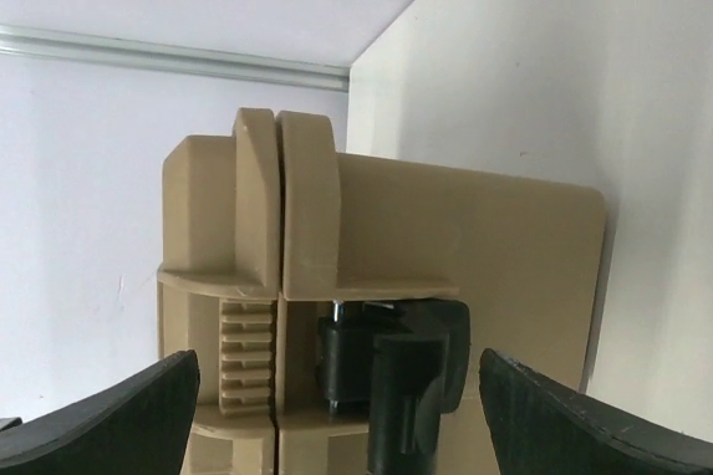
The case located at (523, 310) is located 122 mm from the end effector's fingertips.
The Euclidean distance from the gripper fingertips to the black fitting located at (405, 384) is 23 mm.
